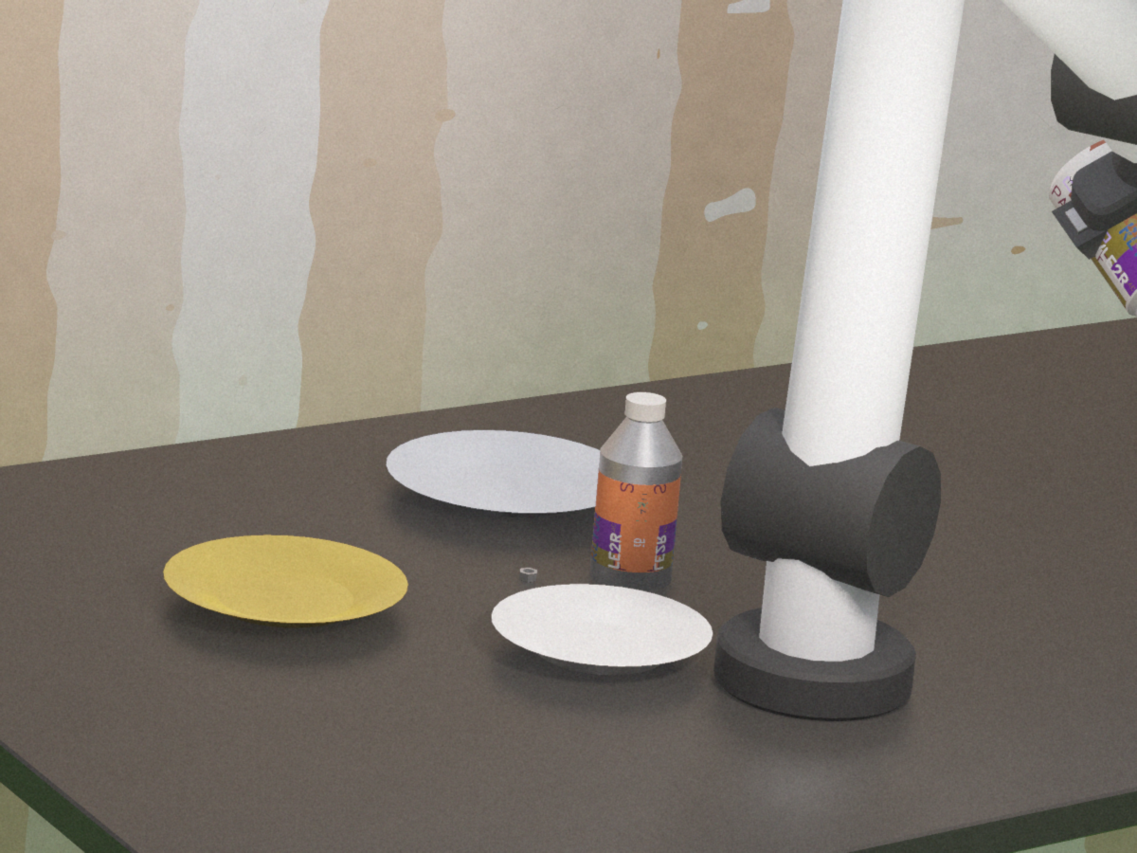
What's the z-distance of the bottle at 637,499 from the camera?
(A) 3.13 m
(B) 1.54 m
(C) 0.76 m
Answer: A
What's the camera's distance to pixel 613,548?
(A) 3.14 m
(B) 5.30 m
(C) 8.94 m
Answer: A
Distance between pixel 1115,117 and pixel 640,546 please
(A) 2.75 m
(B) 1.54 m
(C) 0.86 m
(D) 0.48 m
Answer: D
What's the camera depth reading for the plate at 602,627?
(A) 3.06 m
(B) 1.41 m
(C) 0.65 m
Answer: A
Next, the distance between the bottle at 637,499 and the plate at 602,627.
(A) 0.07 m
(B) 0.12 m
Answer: B
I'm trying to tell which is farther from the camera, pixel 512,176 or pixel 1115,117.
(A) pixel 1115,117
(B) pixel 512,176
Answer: B
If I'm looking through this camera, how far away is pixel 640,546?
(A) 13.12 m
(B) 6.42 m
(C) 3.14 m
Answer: C
